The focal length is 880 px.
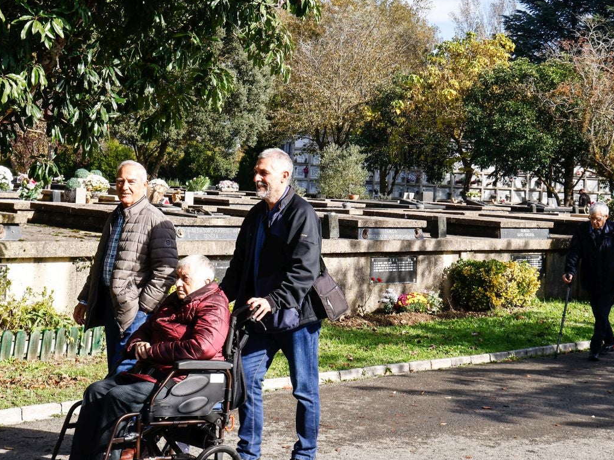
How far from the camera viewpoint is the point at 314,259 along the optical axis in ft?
17.1

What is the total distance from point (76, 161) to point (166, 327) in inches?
1724

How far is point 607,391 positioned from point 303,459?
157 inches

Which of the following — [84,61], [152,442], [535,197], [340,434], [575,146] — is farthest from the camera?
[535,197]

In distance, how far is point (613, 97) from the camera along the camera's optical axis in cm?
3422

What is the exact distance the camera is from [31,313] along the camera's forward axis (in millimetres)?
9075

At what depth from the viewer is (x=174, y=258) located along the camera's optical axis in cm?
596

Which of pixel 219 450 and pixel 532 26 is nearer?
pixel 219 450

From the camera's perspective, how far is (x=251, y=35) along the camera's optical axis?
29.7ft

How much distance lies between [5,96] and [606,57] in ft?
113

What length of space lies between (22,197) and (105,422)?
15.9 m

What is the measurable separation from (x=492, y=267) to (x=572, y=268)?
3029 millimetres

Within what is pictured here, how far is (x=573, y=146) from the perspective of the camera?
125 feet

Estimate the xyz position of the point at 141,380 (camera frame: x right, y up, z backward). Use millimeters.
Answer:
(-908, -827, -4946)

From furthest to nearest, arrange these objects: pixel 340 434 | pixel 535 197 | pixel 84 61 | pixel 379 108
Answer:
1. pixel 535 197
2. pixel 379 108
3. pixel 84 61
4. pixel 340 434

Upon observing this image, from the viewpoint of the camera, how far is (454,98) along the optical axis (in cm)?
4197

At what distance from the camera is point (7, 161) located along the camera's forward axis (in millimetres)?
8914

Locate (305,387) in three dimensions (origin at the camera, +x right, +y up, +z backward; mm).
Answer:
(-4, -958, -5391)

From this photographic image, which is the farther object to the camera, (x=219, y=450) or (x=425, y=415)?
(x=425, y=415)

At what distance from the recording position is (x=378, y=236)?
13185 millimetres

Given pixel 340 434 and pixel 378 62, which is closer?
pixel 340 434

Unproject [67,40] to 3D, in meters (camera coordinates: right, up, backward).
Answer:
(-2.17, 1.72, -8.19)

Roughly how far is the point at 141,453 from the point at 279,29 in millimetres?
5580
